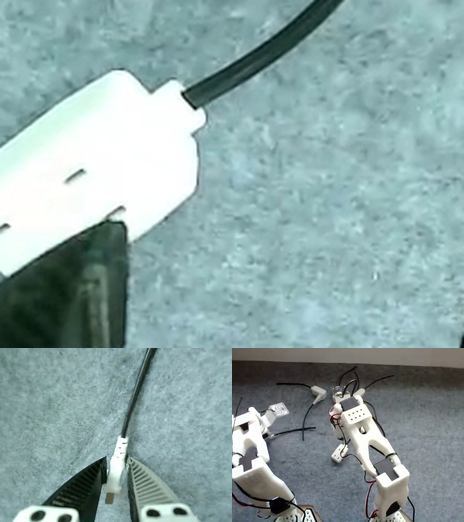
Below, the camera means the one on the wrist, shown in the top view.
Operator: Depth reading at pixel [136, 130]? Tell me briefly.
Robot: That's 16.3 cm.
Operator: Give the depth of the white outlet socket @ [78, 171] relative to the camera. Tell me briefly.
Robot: Somewhere near 16.4 cm.
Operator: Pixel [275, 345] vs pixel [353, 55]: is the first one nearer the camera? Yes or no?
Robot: No
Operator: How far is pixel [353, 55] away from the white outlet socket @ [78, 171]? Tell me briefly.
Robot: It comes to 6.4 cm.
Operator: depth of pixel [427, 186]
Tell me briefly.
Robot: 19.2 cm from the camera.
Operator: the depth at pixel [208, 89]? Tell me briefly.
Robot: It's roughly 16.4 cm from the lens.
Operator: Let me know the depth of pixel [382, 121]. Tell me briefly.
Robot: Approximately 18.4 cm.
